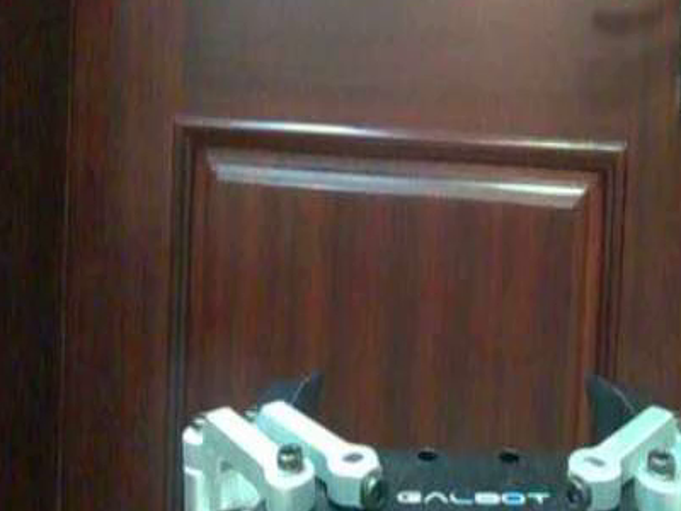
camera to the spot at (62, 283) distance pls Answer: 631 millimeters
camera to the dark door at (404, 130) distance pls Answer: 545 millimeters
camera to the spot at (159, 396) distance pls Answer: 627 millimeters
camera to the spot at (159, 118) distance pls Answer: 605 millimeters
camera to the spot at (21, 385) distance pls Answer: 599 millimeters
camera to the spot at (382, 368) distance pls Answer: 573 millimeters
